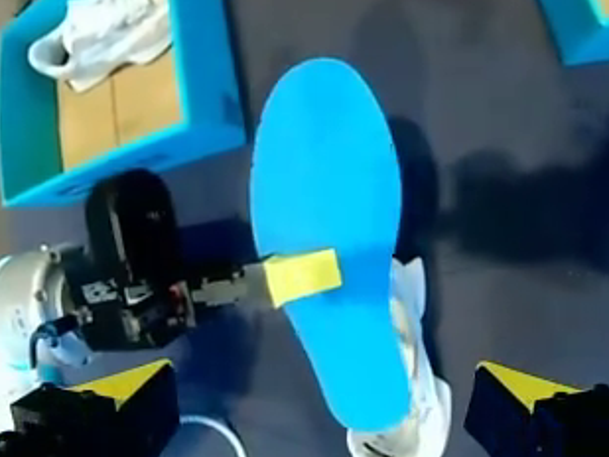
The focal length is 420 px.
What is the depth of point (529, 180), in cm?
44.0
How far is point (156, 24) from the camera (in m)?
0.491
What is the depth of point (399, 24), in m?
0.466
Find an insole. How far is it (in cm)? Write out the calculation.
Pixel: (326, 188)
Edges: (258, 248), (392, 243)
Size in pixels = √((392 - 258)² + (248 - 243)²) = 134 px
Real size ≈ 7.8 cm
Distance from the camera = focal length · real size / size in pixels = 420 · 7.8 / 134 = 24.4 cm
